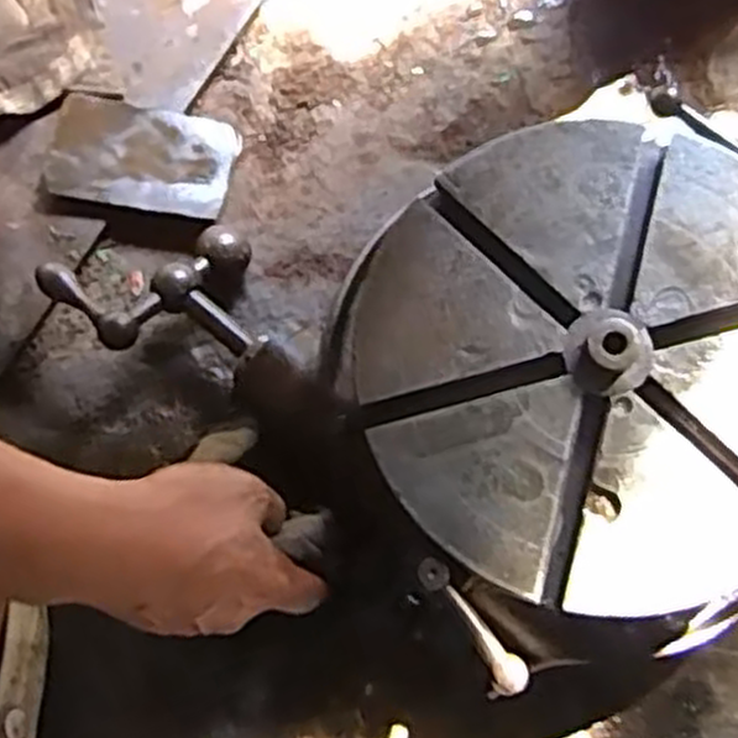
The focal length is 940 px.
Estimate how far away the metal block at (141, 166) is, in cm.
58.7
